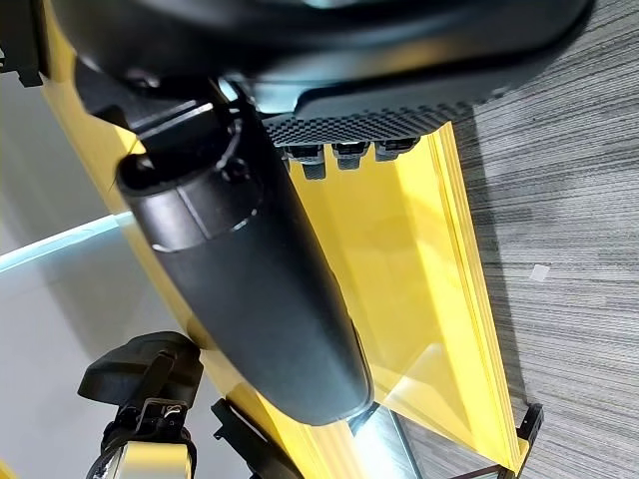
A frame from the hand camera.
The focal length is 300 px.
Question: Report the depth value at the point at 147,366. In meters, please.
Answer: 0.362 meters.

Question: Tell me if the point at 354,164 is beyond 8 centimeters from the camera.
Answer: Yes.

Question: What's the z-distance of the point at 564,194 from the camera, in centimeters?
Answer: 55.9 centimeters.

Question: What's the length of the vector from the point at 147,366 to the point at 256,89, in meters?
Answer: 0.402 meters.

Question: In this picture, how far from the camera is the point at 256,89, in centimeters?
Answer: 5.5 centimeters.

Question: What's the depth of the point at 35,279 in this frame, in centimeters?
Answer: 75.7 centimeters.

